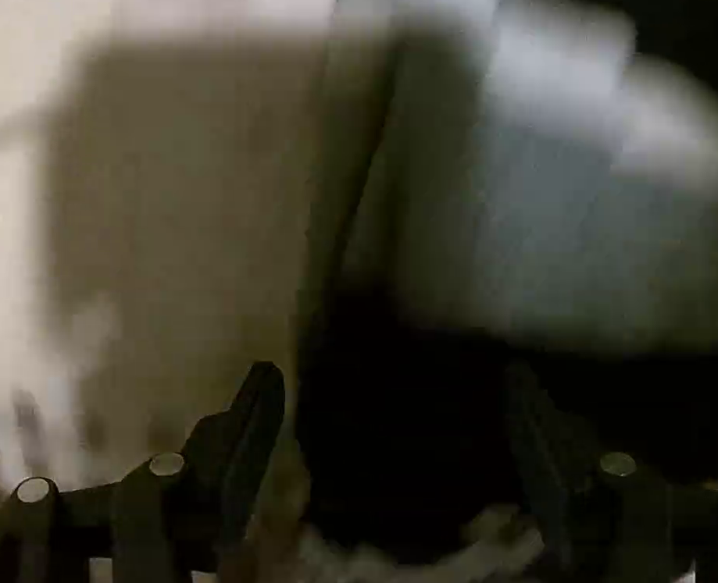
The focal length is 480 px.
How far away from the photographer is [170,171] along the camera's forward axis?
112 millimetres

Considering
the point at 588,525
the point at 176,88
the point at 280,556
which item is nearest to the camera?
the point at 588,525

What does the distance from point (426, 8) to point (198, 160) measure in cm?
7.6

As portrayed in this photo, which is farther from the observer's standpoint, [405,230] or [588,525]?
[405,230]

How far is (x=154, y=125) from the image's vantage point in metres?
0.109

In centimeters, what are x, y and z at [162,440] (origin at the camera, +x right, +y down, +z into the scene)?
(-5.5, 4.3, 12.4)

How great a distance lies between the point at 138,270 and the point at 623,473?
11.6cm

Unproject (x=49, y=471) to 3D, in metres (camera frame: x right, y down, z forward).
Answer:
(-0.092, 0.056, 0.115)

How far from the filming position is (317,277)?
12.9 cm

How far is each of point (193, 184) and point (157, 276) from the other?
2.5 centimetres

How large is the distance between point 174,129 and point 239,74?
22 mm

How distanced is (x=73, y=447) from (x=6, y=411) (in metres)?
0.023

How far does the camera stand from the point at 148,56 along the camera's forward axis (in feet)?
0.342

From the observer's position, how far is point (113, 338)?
4.54 inches

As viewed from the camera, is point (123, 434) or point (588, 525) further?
point (123, 434)

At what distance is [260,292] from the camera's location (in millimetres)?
125

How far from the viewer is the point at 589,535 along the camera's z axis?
67 mm

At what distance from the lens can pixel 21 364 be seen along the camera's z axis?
0.355 feet

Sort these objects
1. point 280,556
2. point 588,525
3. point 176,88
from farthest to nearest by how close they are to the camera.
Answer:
point 280,556, point 176,88, point 588,525

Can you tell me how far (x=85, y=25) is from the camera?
0.097 m

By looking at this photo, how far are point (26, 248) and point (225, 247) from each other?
55mm

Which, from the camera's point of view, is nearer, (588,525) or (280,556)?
(588,525)

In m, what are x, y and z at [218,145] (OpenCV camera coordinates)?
(-0.036, -0.036, 0.115)
